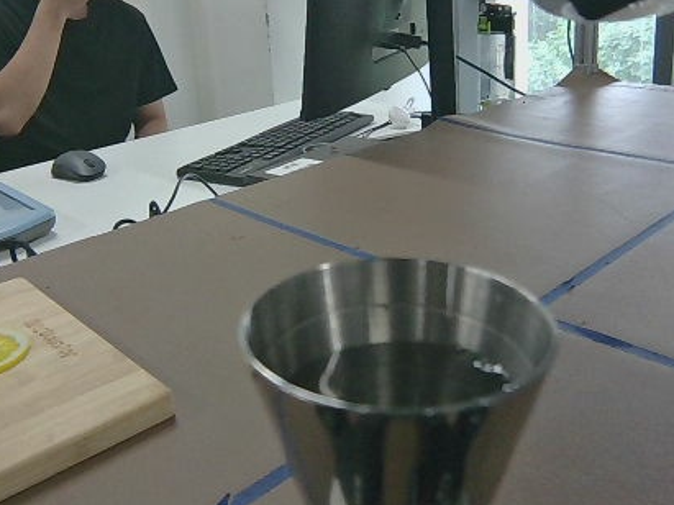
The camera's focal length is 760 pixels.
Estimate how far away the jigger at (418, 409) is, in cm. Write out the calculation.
True size ≈ 4.1 cm
Endpoints: (271, 409), (532, 409)
Size in pixels = 532 - 271 = 261 px
Depth = focal length × true size / size in pixels = 760 × 4.1 / 261 = 11.9 cm
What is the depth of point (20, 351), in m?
0.49
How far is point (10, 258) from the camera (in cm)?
95.9
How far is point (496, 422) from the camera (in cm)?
11.5
